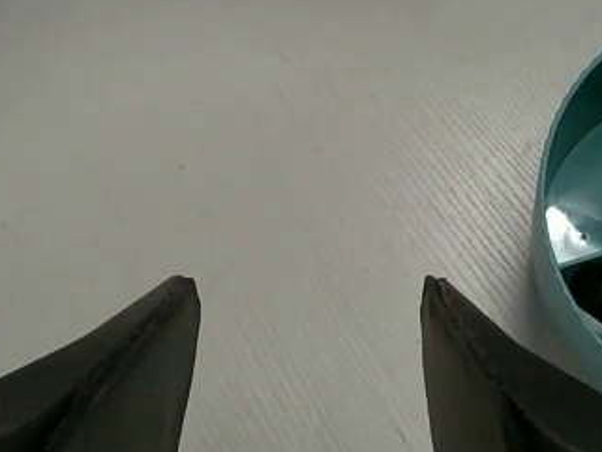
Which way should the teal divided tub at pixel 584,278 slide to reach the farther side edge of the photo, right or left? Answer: left
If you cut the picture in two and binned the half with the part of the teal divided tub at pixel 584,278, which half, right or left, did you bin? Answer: right
